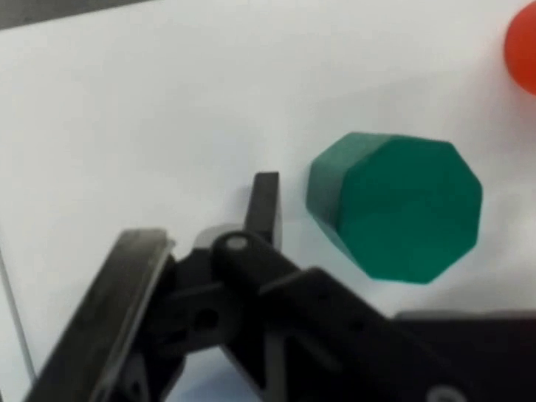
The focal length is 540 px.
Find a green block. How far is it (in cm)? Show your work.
Location: (407, 205)
Edge pixels: (306, 197), (479, 218)
Apparent size = √((479 - 306)² + (218 - 197)²) = 174 px
Real size ≈ 5.2 cm
Distance from the camera = focal length × real size / apparent size = 540 × 5.2 / 174 = 16.1 cm
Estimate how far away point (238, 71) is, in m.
0.173
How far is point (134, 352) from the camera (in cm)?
9.1
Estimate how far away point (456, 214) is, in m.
0.152
